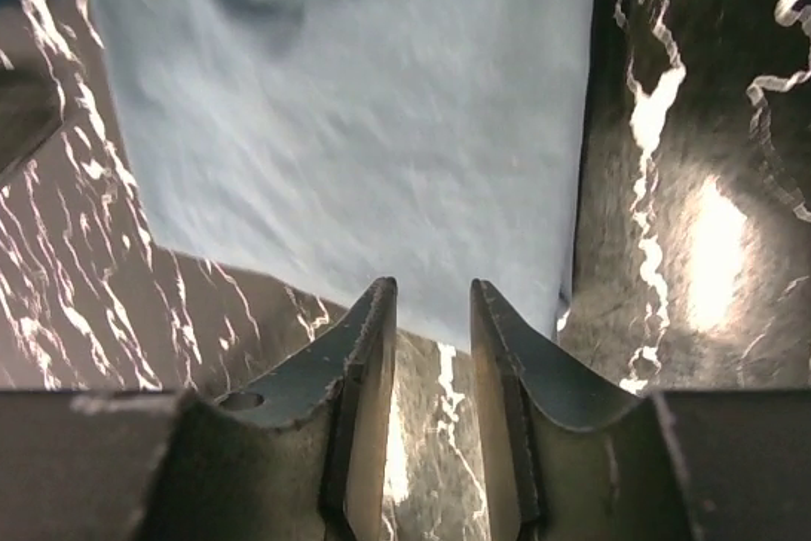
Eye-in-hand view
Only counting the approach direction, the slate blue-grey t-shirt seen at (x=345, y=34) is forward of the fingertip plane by 0.101 m.
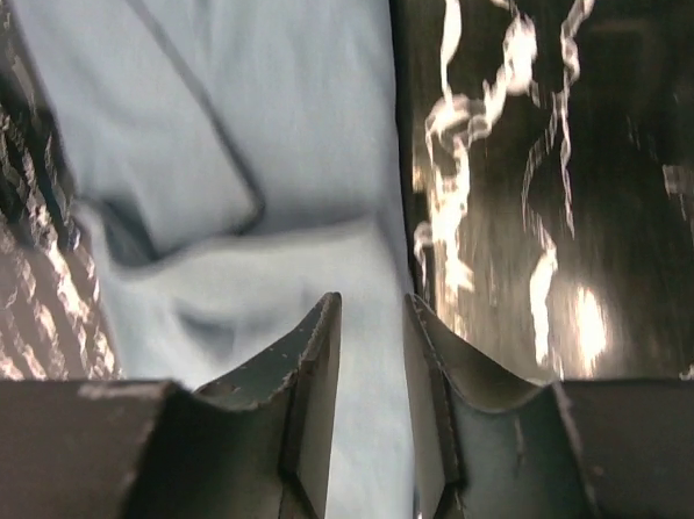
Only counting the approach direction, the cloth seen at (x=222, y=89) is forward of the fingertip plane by 0.126 m.
